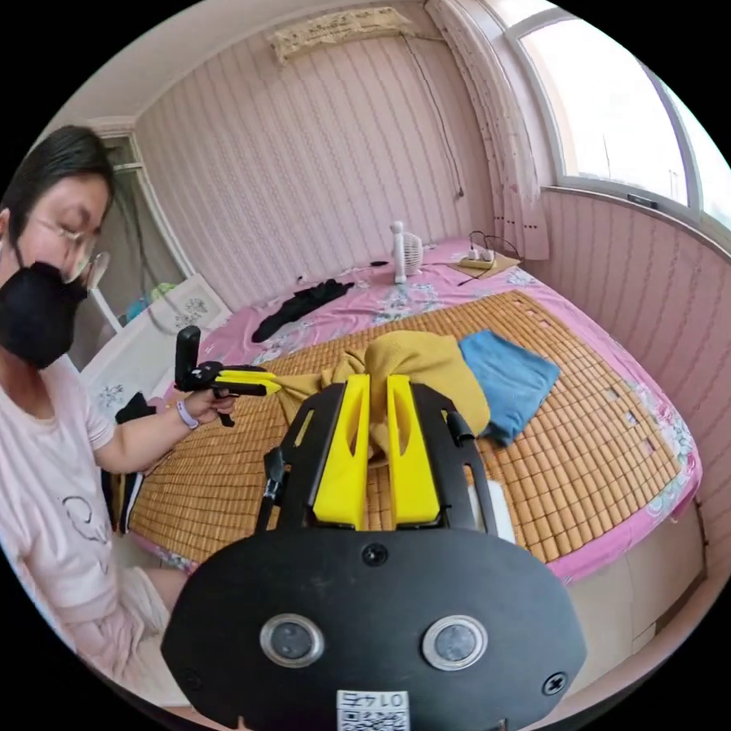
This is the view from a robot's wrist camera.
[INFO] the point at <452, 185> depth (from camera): 140.6 cm
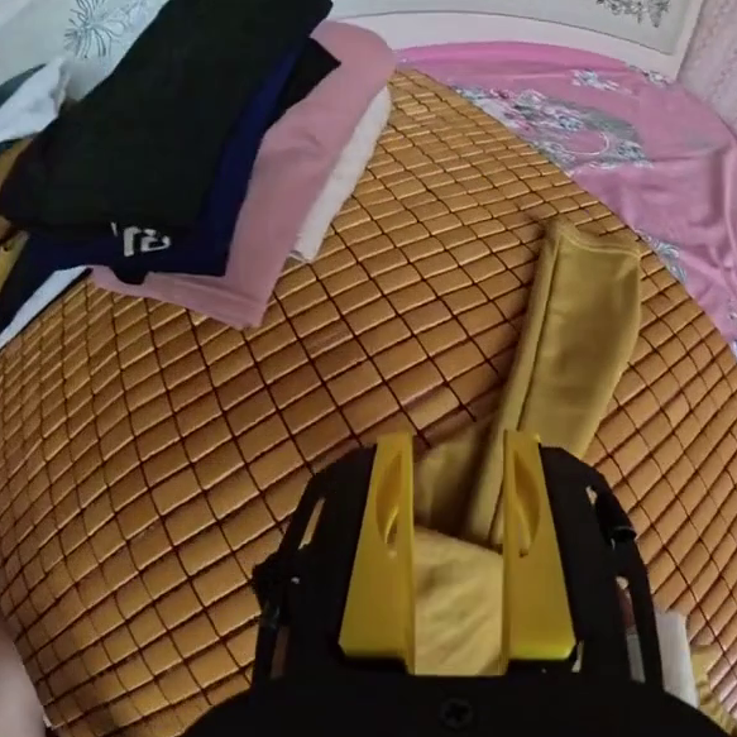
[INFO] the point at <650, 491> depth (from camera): 22.4 cm
